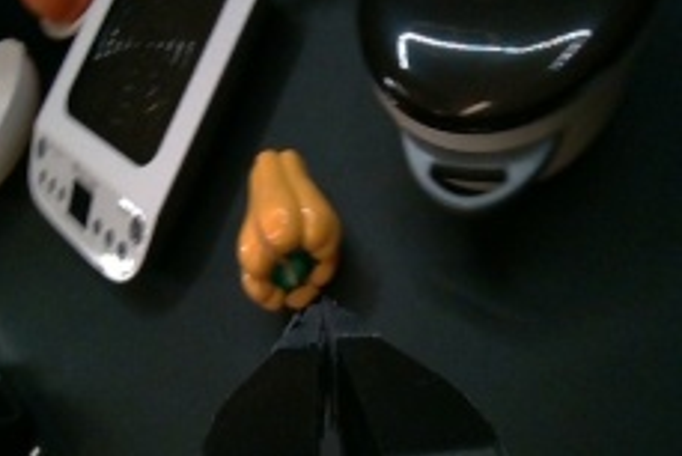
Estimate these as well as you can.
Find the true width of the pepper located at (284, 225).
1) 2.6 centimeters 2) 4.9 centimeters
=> 2)
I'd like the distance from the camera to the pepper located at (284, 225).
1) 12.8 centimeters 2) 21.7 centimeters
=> 2)
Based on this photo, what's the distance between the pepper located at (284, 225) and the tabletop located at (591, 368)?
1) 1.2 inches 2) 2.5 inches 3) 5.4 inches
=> 3)
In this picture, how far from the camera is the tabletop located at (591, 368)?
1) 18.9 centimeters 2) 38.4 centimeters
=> 1)
